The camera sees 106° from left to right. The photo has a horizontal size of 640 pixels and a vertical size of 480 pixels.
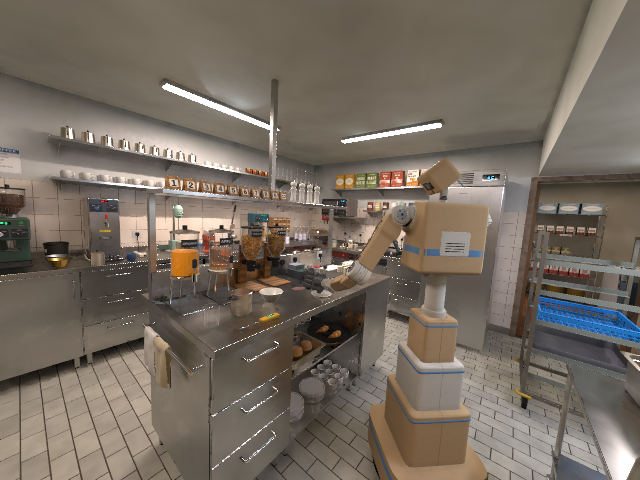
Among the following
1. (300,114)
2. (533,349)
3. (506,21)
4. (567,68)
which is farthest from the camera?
(300,114)

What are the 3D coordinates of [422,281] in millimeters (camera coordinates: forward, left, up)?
(2991, -1275, -516)

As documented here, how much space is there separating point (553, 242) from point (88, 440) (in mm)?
7107

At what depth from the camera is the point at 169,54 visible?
1.612 m

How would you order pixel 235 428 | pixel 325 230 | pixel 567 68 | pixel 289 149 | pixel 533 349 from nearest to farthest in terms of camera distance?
pixel 235 428 → pixel 567 68 → pixel 533 349 → pixel 289 149 → pixel 325 230

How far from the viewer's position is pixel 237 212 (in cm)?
376.4

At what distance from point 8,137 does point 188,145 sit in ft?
4.826

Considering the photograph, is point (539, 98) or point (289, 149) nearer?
point (539, 98)

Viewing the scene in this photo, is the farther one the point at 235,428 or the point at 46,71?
the point at 46,71

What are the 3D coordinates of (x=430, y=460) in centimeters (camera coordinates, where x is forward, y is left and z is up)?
(121.6, -55.9, -111.5)

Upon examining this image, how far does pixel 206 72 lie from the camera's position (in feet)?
5.913

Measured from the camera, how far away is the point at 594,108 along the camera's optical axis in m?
1.185

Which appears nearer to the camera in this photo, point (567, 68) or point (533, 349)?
point (567, 68)

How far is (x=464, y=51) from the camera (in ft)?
4.704

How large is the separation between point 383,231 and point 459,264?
0.400 metres

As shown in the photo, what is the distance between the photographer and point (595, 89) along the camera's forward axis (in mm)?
1024

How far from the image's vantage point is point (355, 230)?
449.4 cm

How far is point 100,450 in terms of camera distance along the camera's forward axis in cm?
140.5

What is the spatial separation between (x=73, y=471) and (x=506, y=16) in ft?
10.611

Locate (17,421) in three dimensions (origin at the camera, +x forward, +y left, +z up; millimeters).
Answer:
(1559, 1963, -1178)

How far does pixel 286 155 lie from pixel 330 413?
381.9 cm

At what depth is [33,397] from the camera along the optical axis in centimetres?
175.5

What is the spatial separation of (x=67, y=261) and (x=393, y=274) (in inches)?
134.61
